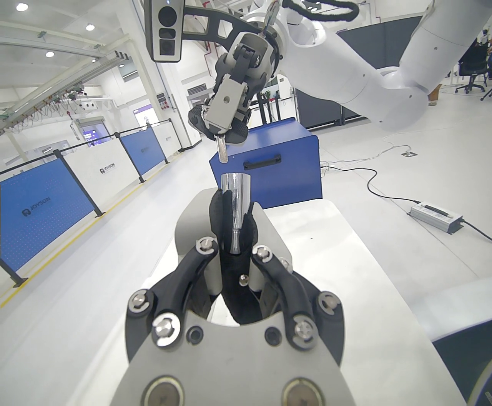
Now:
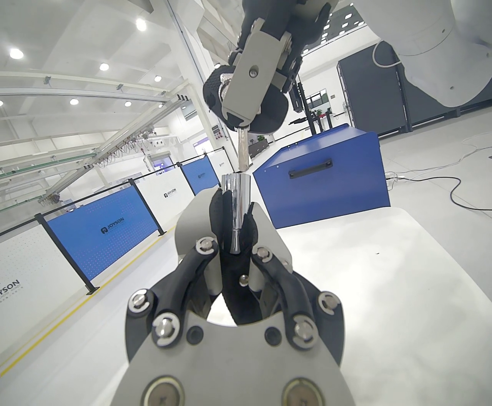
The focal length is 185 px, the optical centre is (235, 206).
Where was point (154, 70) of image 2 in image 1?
[86, 16]
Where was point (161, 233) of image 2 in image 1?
[99, 214]
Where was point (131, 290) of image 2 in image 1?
[68, 280]
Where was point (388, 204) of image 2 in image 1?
[321, 196]
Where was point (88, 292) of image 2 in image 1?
[15, 284]
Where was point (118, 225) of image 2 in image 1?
[43, 206]
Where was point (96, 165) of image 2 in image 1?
[8, 129]
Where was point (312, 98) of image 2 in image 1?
hidden
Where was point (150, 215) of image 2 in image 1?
[83, 193]
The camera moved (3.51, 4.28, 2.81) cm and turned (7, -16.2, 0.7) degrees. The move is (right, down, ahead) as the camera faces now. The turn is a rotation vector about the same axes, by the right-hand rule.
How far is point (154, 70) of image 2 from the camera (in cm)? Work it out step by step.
Same point in image 1: (86, 16)
Lens distortion: too large to triangulate
Depth ≈ 470.9 cm
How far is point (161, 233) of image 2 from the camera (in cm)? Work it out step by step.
Same point in image 1: (99, 214)
Lens distortion: small
Corrected for the turn = (99, 214) rotated by (-7, 16.2, -0.7) degrees = (166, 235)
Parallax in x = 166 - 161 = 5 px, too small to triangulate
Depth ≈ 359.8 cm
